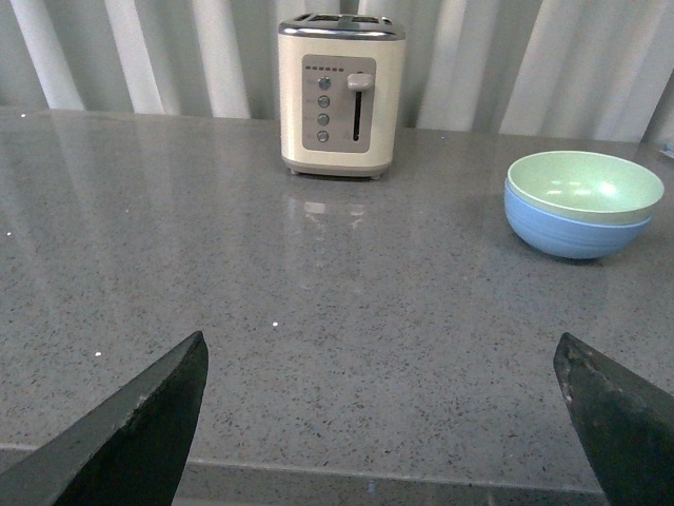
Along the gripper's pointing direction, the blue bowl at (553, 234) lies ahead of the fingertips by twenty-seven centimetres.
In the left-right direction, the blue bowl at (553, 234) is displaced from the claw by nineteen centimetres right.
